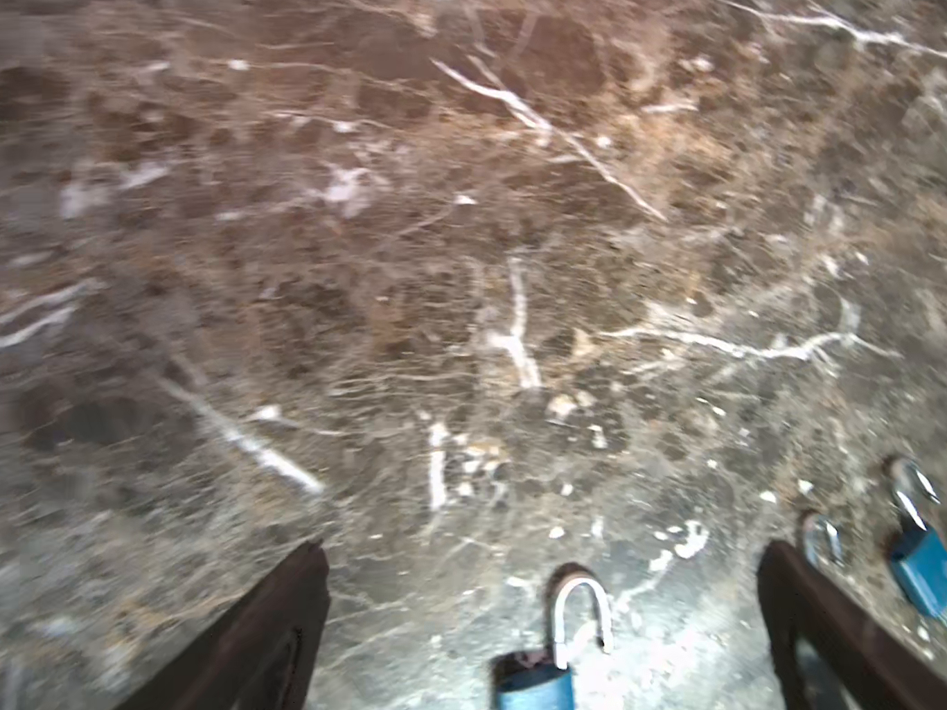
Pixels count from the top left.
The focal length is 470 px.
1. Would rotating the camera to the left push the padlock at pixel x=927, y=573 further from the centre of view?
yes
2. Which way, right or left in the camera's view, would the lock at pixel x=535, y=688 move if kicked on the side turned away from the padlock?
right
